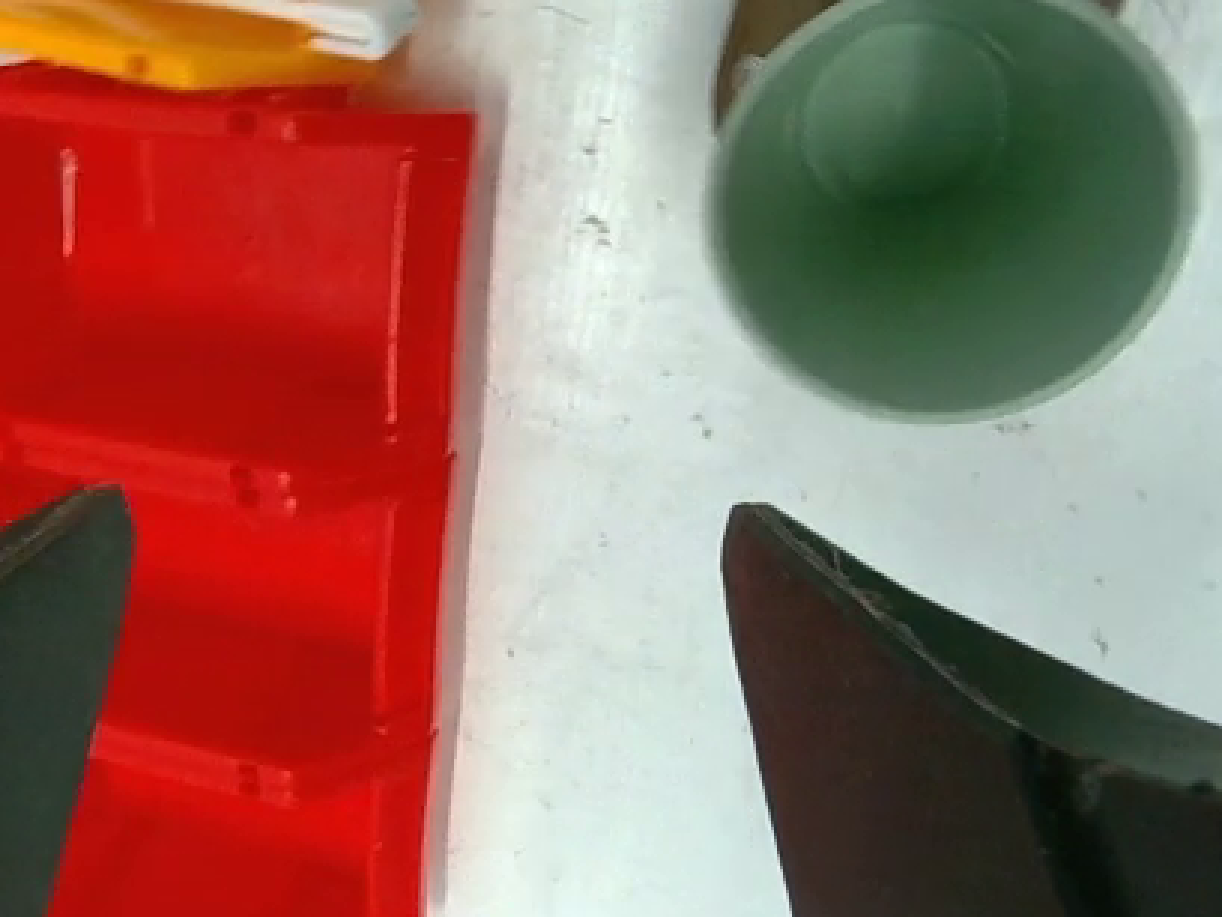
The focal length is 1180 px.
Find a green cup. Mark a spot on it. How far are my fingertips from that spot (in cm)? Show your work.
Where the fingertips would meet: at (420, 525), depth ≈ 14.9 cm
Green cup: at (954, 183), depth ≈ 34.2 cm
Ahead = object depth − fingertip depth = 34.2 − 14.9 = 19.3 cm
Right of the fingertips ≈ 15.0 cm
Down from the fingertips ≈ -7.7 cm
Distance = √(ahead² + right² + down²) = √(19.3² + 15.0² + (-7.7)²) = 25.6 cm
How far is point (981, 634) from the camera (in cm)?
9.8
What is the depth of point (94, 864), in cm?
53.2
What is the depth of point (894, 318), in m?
0.27
